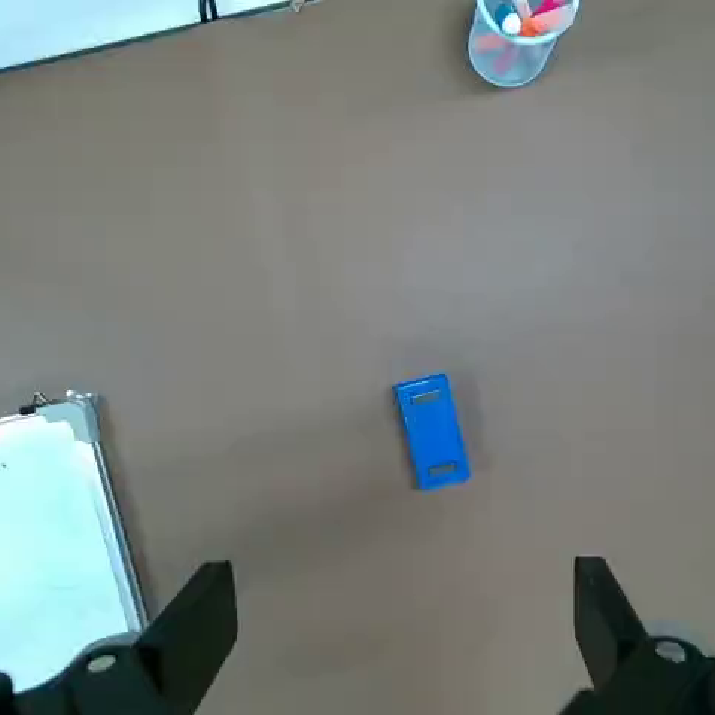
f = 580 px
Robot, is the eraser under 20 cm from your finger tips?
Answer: no
